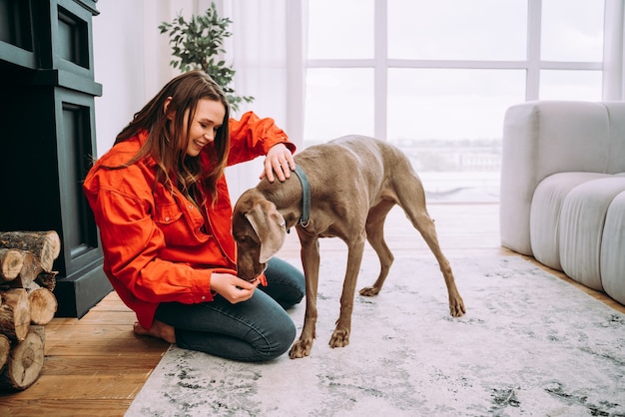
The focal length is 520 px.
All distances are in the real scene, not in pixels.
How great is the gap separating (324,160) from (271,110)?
3.20 meters

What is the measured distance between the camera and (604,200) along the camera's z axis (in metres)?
2.44

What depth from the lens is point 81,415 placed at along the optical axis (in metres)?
1.40

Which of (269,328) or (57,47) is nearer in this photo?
(269,328)

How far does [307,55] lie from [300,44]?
0.12 m

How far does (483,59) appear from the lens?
5797 mm

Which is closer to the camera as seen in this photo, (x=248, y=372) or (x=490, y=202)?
(x=248, y=372)

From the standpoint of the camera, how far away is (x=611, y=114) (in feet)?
10.2

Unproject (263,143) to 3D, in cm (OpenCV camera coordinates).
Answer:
(-18, -24, 194)

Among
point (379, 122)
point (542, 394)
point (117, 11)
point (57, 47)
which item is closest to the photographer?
point (542, 394)

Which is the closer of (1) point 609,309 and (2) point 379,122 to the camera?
(1) point 609,309

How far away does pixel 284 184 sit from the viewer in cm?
173

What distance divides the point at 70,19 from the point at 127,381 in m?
1.61

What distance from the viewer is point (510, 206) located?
3.33m

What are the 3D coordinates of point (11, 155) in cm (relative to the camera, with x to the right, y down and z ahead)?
(-122, -22, 211)

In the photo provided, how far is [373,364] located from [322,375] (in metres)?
0.19

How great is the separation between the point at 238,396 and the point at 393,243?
7.65 feet

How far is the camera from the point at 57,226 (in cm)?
213

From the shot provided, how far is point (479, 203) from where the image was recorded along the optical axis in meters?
5.76

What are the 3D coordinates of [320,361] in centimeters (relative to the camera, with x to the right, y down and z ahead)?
(3, 52, 175)

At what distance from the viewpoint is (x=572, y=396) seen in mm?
1491

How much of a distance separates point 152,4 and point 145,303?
355 cm

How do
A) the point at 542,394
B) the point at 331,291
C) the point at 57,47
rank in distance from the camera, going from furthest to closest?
the point at 331,291 → the point at 57,47 → the point at 542,394
